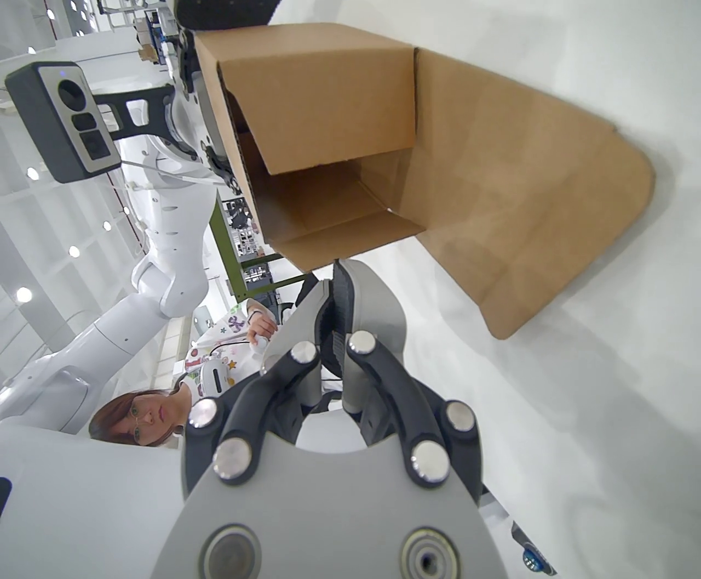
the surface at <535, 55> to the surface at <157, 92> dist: 25cm
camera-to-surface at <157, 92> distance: 19cm
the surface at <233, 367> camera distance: 80cm
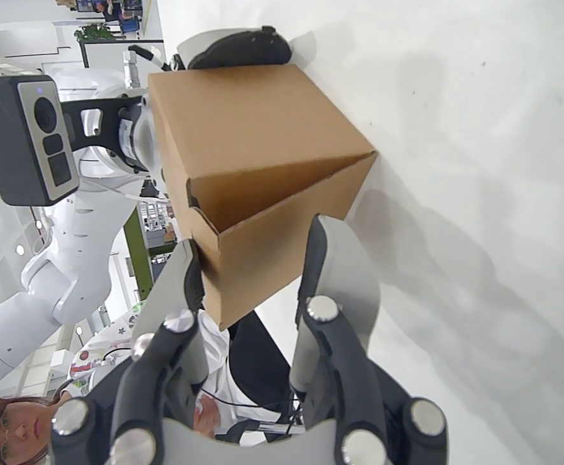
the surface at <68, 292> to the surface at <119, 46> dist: 151cm
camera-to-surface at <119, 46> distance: 142cm
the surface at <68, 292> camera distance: 41cm
